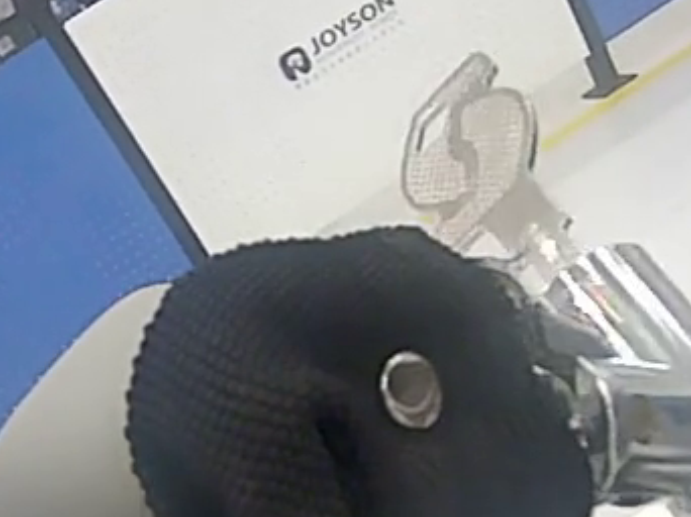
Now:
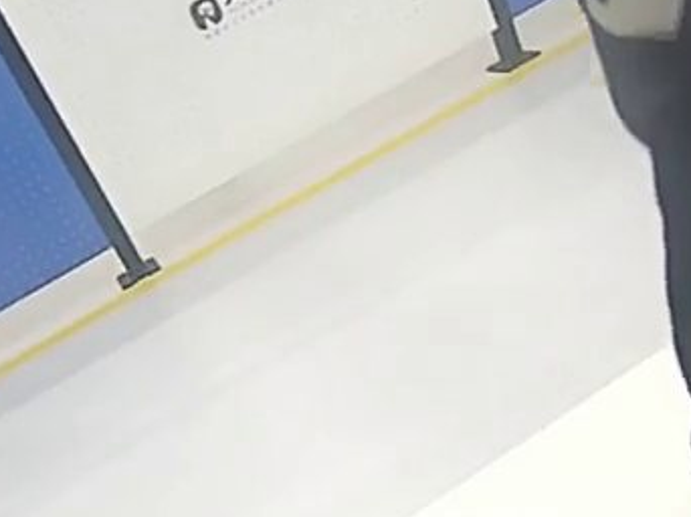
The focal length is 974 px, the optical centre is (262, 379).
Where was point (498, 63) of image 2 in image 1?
[593, 89]
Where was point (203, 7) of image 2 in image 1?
[292, 58]
